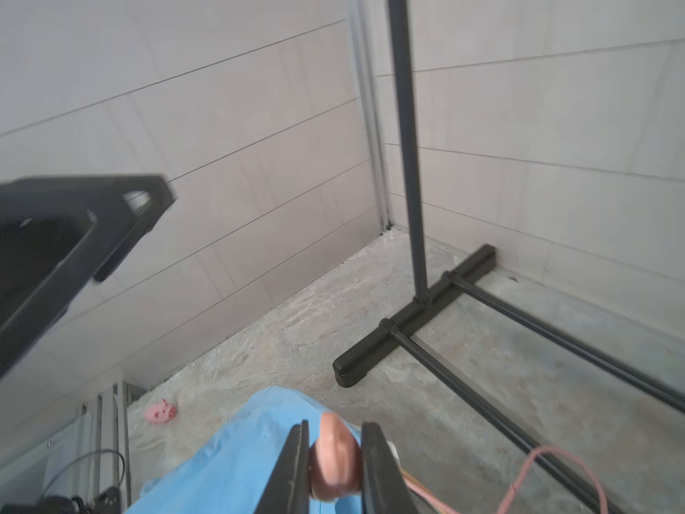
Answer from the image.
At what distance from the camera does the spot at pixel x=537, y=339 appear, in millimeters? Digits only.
451

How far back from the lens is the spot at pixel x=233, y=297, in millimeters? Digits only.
662

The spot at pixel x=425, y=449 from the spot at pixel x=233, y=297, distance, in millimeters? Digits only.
490

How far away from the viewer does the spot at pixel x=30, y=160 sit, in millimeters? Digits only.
426

